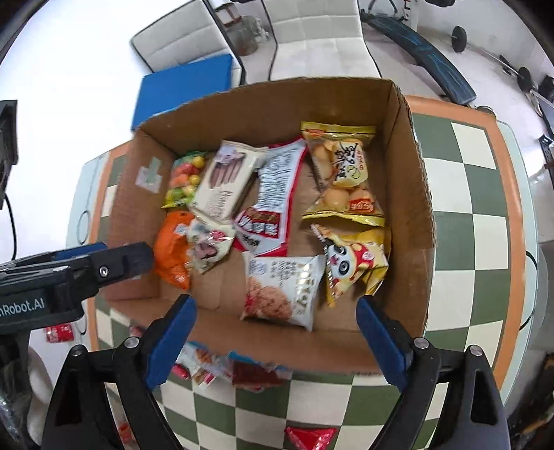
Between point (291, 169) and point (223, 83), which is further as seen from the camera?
point (223, 83)

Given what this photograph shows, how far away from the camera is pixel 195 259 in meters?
0.256

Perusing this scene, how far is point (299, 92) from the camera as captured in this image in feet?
0.629

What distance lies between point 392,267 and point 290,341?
123 millimetres

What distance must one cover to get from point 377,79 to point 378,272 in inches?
7.20

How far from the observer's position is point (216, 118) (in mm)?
238

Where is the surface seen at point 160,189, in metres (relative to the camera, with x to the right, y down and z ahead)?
(-0.180, -0.057, 0.300)

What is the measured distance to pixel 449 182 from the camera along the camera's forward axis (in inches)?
8.57

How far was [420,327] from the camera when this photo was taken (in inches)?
4.47

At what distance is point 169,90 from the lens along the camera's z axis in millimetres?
674

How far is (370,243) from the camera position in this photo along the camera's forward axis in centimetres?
19.6

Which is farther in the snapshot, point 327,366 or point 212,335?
point 212,335

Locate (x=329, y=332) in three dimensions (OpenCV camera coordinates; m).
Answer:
(0.057, 0.116, 0.212)

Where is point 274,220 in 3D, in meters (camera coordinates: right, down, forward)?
(-0.003, -0.005, 0.234)

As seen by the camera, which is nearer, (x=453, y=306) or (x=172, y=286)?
(x=453, y=306)

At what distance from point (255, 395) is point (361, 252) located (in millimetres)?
239

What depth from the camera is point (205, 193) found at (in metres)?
0.265

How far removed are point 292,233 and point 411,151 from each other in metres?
0.159

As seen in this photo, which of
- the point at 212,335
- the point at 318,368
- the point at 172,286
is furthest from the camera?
the point at 172,286

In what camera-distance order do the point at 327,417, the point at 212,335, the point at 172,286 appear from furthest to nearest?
the point at 172,286 > the point at 327,417 > the point at 212,335

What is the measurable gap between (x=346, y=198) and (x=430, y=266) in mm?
114

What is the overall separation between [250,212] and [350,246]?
11.8cm

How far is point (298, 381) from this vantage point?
8.79 inches
